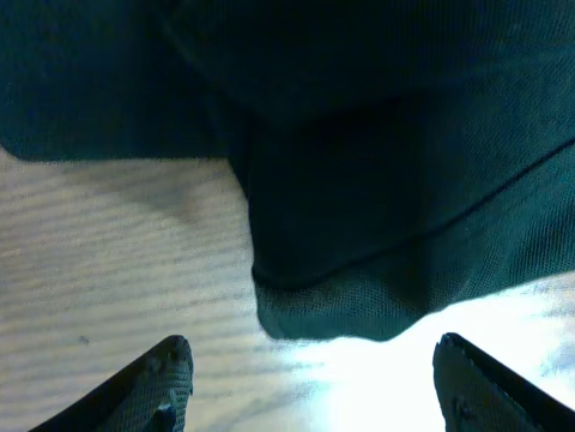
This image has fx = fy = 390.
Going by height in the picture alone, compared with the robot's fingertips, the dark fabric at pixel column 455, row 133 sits higher.
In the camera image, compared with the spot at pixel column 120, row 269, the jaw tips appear lower.
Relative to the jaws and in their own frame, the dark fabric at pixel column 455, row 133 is 1.6 inches right, 1.8 inches up and 1.3 inches forward.
